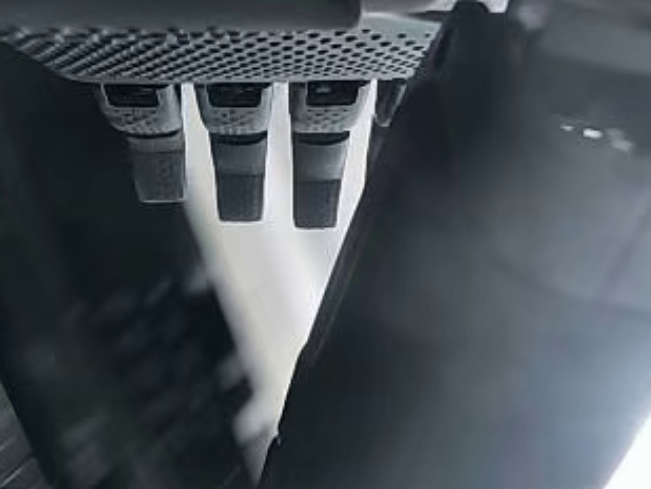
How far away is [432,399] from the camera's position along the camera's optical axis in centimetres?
7.4

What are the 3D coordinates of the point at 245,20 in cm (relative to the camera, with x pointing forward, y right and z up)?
(6.3, -0.8, 2.3)

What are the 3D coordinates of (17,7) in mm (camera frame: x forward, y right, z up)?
(58, -29, 23)

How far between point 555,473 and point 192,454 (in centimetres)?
40.3

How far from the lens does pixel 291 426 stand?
0.288ft

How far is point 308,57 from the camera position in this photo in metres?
0.098

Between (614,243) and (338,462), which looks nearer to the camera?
(614,243)

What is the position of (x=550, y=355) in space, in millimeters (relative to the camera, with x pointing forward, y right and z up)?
(68, 23, -11)

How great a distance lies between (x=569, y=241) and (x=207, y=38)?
0.052 m

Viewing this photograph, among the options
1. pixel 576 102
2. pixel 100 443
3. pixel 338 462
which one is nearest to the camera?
pixel 576 102

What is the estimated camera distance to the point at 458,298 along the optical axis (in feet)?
0.224

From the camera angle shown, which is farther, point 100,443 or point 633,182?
point 100,443

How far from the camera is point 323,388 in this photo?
81mm

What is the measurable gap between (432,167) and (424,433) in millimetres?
31

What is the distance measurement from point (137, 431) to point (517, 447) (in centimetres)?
41.1

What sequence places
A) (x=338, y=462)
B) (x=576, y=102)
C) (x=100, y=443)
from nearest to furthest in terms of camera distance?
(x=576, y=102) < (x=338, y=462) < (x=100, y=443)

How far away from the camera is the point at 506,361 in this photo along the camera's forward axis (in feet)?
0.229

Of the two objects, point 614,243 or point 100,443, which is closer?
point 614,243

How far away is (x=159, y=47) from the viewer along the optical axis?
0.294ft

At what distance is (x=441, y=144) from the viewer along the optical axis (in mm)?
64

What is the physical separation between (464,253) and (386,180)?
1.2cm

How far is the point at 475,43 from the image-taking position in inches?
2.38
